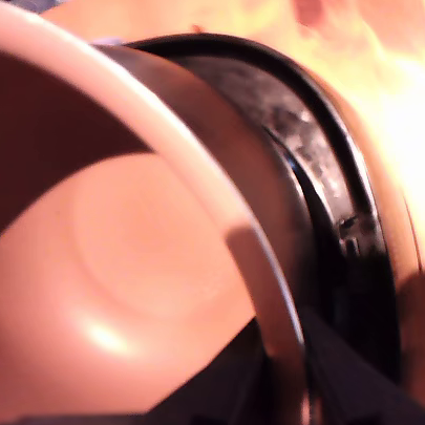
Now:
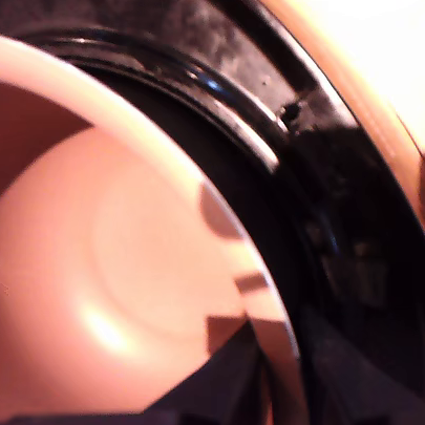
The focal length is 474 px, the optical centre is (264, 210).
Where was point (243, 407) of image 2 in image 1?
on the gripper
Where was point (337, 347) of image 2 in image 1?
on the gripper
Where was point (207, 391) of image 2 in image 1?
on the gripper
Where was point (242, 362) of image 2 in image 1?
on the gripper
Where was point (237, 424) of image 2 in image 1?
on the gripper
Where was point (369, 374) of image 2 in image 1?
on the gripper
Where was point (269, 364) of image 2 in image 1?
on the gripper
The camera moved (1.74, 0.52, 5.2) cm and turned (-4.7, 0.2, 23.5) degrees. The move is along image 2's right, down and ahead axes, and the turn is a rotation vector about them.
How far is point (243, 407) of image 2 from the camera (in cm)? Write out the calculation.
Same point in image 1: it moves with the camera, so can't triangulate
Estimated depth ~ 9.1 cm
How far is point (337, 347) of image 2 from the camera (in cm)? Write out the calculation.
Same point in image 1: it moves with the camera, so can't triangulate
Estimated depth ~ 10.3 cm
